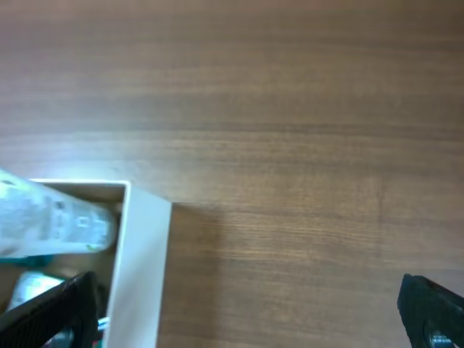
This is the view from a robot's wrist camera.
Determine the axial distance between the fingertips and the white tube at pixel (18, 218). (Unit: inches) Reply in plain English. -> 4.7 inches.
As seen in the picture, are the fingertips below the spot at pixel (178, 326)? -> No.
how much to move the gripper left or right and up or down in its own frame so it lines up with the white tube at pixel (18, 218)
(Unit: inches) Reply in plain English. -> It's 6.9 inches to the left and 2.1 inches down.
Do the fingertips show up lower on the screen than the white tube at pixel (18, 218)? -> Yes.
